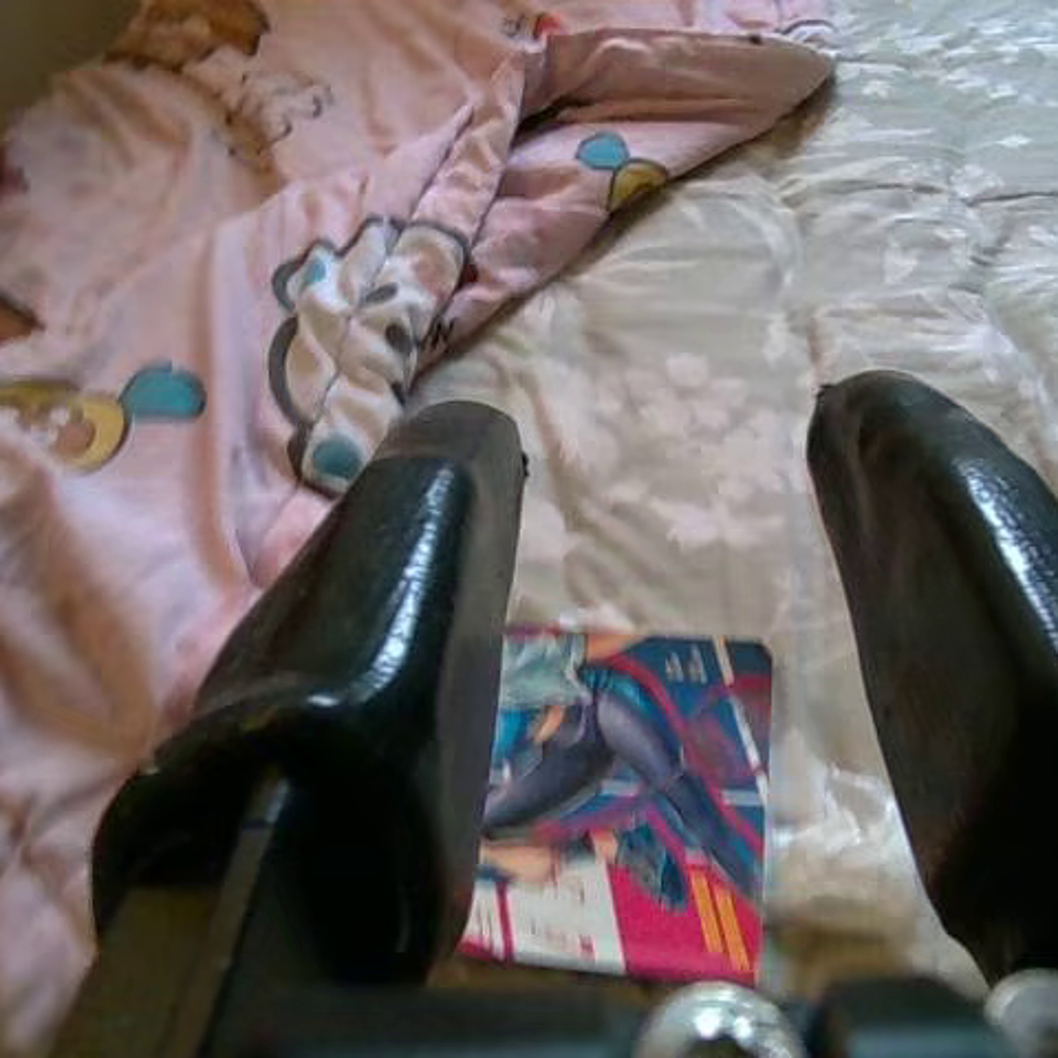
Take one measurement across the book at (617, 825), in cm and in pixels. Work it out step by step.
Actual size ≈ 14.3 cm
Edges: (610, 972), (628, 635)
Size in the image = sqrt((628 - 610)^2 + (972 - 635)^2) = 337 px
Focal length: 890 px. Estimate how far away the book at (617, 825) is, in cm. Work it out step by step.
Distance = focal length * actual size / size in the image = 890 * 14.3 / 337 = 37.8 cm
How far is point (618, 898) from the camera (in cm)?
35.2
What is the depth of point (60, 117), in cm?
72.7
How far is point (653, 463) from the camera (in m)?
0.507
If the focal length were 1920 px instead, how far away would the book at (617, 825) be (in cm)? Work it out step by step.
Distance = focal length * actual size / size in the image = 1920 * 14.3 / 337 = 81.5 cm
